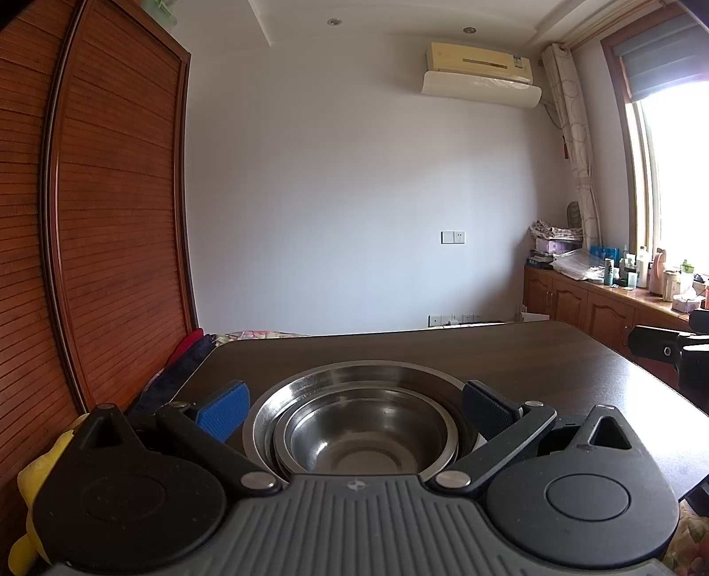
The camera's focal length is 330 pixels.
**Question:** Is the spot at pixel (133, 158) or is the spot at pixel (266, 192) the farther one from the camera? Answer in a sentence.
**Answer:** My answer is the spot at pixel (266, 192).

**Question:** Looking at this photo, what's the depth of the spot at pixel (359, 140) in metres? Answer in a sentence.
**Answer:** That's 1.96 m.

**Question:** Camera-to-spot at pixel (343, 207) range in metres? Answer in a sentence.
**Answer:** It's 2.06 m away.

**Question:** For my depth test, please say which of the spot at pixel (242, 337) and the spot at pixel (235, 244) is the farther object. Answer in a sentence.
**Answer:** The spot at pixel (235, 244) lies farther out.

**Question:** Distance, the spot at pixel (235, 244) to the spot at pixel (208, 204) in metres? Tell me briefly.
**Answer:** About 0.35 m.

